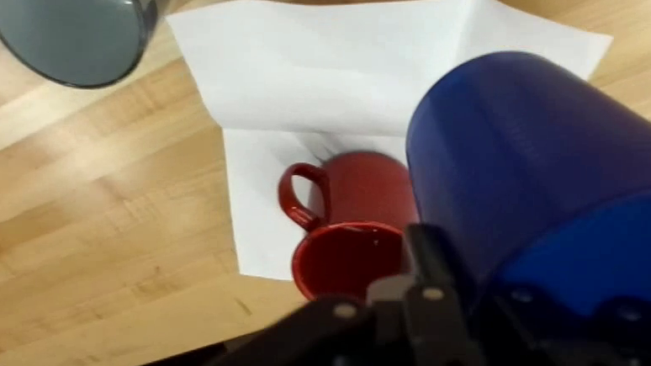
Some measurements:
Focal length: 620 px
The distance from the camera to the cup located at (x=567, y=142) is 0.14 metres.
The range from the camera to the red mug located at (x=373, y=187) is 0.40 metres.
Between the grey-white metallic mug located at (x=66, y=16) and the creased white paper located at (x=331, y=69), the greater distance from the camera belongs to the creased white paper.
The distance of the cup located at (x=567, y=142) from the creased white paper located at (x=331, y=69) is about 0.21 metres.
Measured from the camera, the point at (x=590, y=163) is 0.13 metres away.
The camera is separated from the point at (x=418, y=329) by 0.11 metres.
